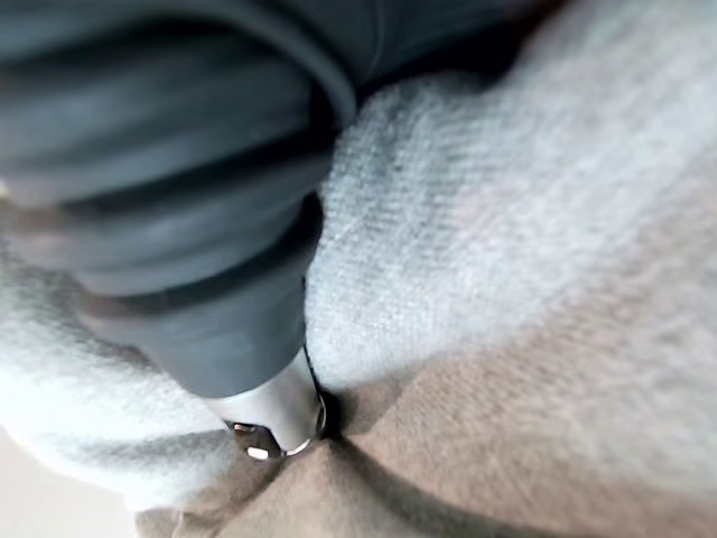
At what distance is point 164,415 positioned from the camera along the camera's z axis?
8.0cm

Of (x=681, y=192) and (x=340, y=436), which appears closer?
(x=681, y=192)

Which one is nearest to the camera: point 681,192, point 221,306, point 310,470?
point 681,192

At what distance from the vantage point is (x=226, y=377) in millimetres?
70

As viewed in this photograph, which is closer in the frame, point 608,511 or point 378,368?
point 608,511

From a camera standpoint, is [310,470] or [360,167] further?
[310,470]

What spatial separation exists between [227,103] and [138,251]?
0.023m

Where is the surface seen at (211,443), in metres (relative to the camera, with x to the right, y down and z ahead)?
(-0.039, 0.045, 0.095)

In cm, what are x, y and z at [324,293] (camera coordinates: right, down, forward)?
(-0.5, 0.2, 6.9)

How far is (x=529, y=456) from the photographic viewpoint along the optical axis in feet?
0.153

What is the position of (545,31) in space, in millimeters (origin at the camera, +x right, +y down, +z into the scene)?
(23, -30, 40)

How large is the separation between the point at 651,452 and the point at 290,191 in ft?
0.172

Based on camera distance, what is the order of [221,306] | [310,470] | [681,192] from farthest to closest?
[310,470] → [221,306] → [681,192]

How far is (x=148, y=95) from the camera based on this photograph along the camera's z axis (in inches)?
1.44

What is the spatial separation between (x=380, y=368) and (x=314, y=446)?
0.115 ft

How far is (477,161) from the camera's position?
49 millimetres

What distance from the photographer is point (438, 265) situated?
0.056m

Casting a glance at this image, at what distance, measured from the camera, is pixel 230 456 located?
9.6 cm

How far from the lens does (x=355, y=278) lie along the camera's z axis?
0.213 feet

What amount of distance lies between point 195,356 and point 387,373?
3.8cm

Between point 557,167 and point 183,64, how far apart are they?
0.148ft

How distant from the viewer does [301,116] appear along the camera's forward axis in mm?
48
